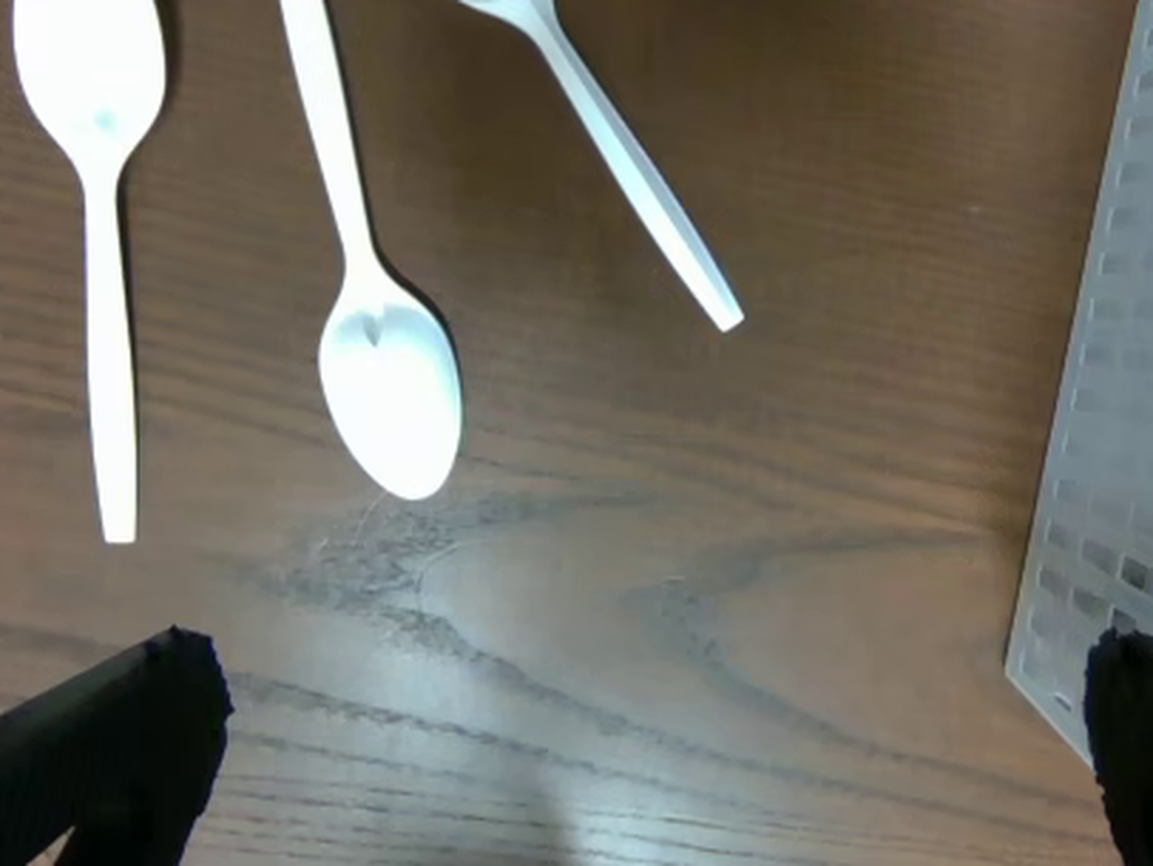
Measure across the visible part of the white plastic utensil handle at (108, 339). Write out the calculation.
Physical size ≈ 10.4 cm
Endpoints: (100, 169), (119, 543)
Apparent size = √((119 − 100)² + (543 − 169)²) = 374 px
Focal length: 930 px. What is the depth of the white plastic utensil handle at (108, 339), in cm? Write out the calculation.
Distance from the camera = focal length × physical size / apparent size = 930 × 10.4 / 374 = 25.9 cm
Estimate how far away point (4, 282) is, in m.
0.250
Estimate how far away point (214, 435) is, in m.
0.259
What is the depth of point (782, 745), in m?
0.284
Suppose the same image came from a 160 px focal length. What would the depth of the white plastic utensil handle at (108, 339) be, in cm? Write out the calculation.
Distance from the camera = focal length × physical size / apparent size = 160 × 10.4 / 374 = 4.4 cm
